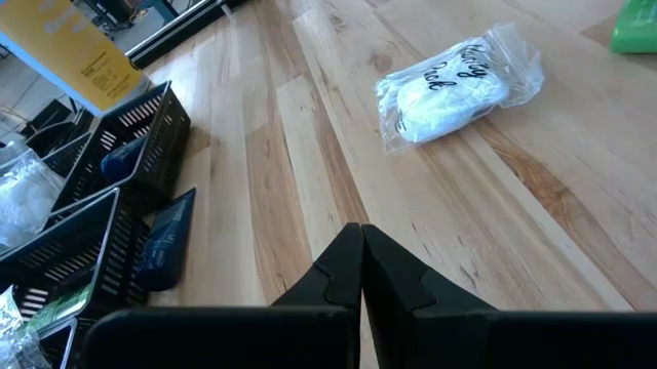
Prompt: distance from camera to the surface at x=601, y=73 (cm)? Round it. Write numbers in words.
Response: Twenty centimetres.

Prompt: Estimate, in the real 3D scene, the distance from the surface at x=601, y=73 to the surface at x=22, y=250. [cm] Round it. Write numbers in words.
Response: Forty-eight centimetres.

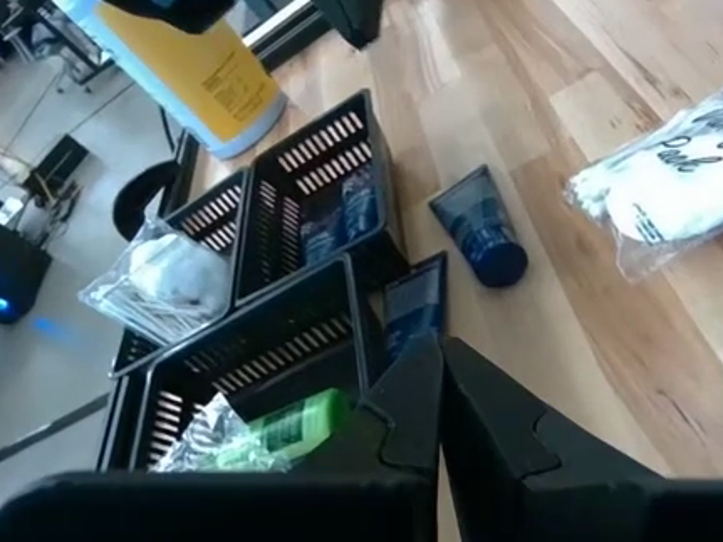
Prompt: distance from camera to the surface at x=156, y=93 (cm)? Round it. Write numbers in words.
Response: Fifty-five centimetres.

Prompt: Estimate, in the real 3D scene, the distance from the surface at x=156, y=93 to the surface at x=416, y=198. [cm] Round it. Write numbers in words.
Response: Thirty-two centimetres.

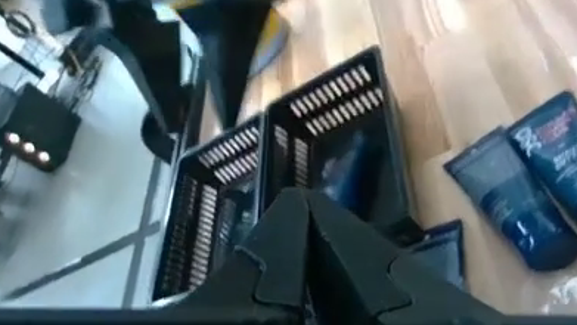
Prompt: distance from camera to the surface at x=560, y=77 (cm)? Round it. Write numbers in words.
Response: Thirty-two centimetres.

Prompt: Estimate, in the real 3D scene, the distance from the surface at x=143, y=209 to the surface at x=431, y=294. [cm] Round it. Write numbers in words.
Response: Two hundred forty-eight centimetres.

